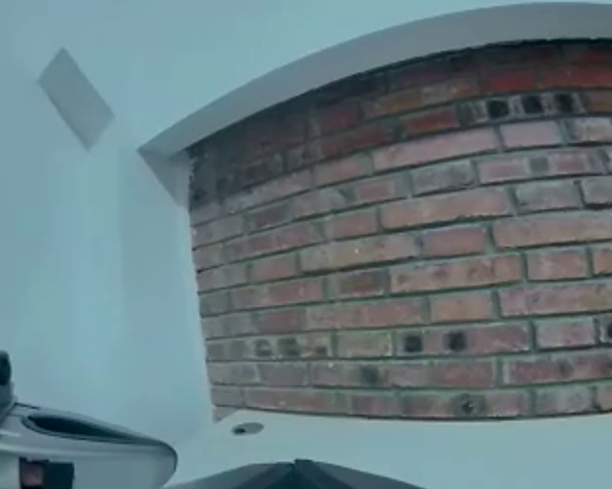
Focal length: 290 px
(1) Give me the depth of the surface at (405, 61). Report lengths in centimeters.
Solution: Somewhere near 59.5 cm.
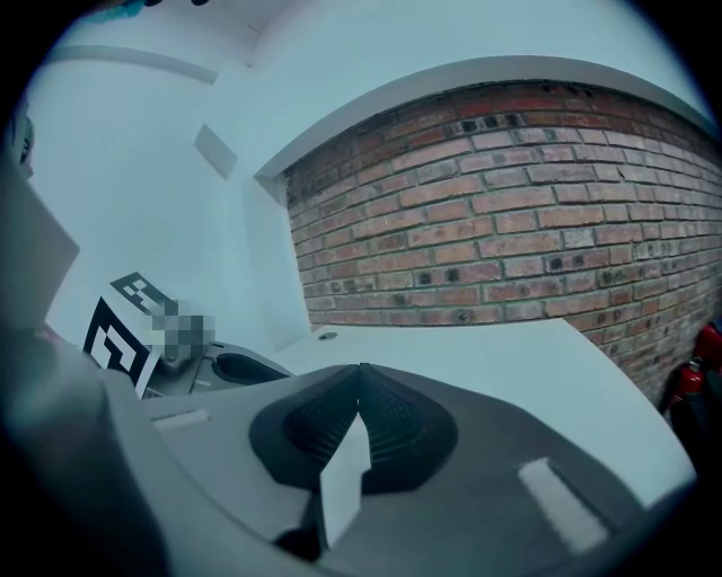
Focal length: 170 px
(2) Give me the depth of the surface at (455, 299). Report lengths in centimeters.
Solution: Somewhere near 44.3 cm.
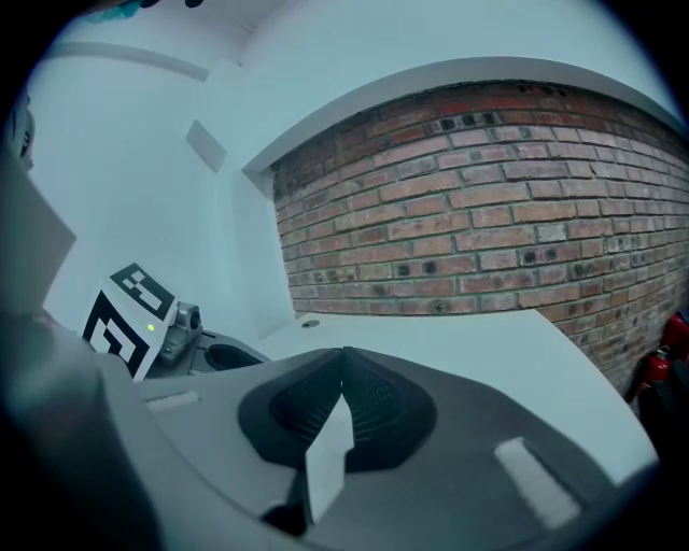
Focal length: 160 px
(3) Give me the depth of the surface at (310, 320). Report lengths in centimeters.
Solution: Somewhere near 61.8 cm.
